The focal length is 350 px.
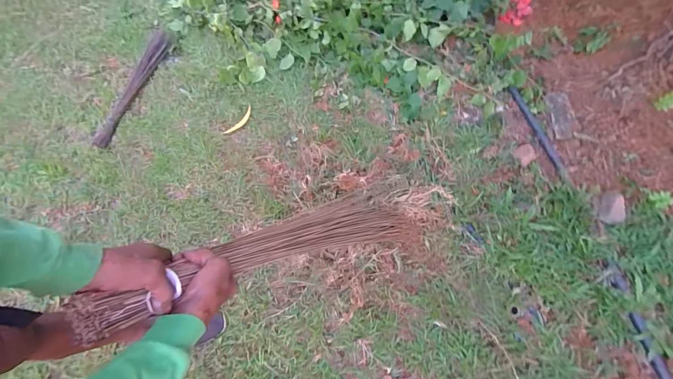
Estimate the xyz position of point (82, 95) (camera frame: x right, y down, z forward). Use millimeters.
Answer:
(-1108, -408, 1546)

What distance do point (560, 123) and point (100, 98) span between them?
176.1 centimetres

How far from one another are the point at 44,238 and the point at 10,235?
0.087 feet

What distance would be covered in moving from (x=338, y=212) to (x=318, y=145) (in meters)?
0.38

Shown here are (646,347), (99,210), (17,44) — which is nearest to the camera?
(646,347)

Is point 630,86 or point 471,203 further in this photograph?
point 630,86

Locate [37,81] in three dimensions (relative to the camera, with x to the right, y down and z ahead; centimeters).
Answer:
(-137.0, -49.6, 162.3)

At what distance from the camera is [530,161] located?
3.470 ft

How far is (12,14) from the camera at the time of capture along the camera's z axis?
76.20 inches

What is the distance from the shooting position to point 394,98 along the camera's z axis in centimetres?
118.6

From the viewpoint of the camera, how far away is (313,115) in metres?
1.23

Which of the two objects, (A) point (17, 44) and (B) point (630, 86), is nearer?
(B) point (630, 86)

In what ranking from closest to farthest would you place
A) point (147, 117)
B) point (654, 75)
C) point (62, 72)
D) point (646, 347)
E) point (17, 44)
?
point (646, 347) → point (654, 75) → point (147, 117) → point (62, 72) → point (17, 44)

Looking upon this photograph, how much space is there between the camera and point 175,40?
1548 mm

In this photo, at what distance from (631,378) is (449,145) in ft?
2.33

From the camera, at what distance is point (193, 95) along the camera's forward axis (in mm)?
1393

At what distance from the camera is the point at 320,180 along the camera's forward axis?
3.397 feet

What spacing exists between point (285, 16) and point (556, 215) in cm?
109.7

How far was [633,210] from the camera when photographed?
946 millimetres

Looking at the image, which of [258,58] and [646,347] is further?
[258,58]

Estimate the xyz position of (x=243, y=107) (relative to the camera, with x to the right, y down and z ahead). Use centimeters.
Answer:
(-34.9, -30.7, 132.7)

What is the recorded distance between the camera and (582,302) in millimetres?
855

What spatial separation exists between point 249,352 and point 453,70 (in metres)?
1.06
